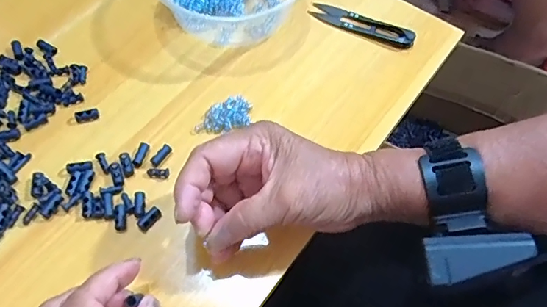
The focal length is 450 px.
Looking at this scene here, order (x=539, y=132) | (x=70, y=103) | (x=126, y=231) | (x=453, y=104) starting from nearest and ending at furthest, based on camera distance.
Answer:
(x=539, y=132) < (x=126, y=231) < (x=70, y=103) < (x=453, y=104)

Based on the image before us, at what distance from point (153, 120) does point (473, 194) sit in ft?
0.815

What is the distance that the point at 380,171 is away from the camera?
28.9 cm

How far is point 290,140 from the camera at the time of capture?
11.55 inches

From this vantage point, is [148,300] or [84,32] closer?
[148,300]

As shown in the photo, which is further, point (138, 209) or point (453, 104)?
point (453, 104)

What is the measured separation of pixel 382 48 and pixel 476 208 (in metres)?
0.200

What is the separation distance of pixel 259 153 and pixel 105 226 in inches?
5.22

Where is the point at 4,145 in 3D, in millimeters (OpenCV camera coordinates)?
(-211, -6, 355)

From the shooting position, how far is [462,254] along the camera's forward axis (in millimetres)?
275

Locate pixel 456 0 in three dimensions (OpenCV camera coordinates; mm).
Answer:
(480, -401, 1185)

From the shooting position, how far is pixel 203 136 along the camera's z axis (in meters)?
0.371

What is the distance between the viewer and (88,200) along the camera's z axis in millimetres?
335

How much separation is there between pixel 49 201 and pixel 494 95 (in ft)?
2.530

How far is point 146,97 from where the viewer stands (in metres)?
0.388

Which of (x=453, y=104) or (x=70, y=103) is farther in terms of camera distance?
(x=453, y=104)

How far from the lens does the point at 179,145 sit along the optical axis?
363mm

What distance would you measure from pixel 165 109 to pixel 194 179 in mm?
125

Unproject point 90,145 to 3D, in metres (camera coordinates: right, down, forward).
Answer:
(-0.145, -0.007, 0.359)

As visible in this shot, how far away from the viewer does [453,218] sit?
0.286 m

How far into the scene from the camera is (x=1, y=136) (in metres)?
0.358

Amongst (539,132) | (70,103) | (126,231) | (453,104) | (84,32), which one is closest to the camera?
(539,132)
